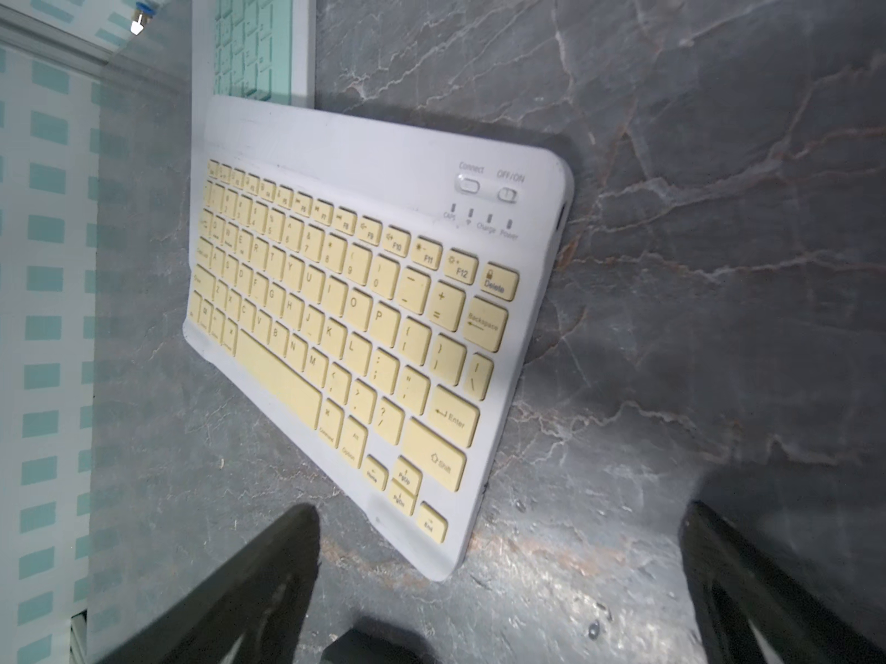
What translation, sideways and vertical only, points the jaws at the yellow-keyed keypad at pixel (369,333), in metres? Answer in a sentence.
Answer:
Translate 0.060 m to the left and 0.009 m up.
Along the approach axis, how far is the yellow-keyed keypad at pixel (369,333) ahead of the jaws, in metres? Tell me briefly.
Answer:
0.085 m more.
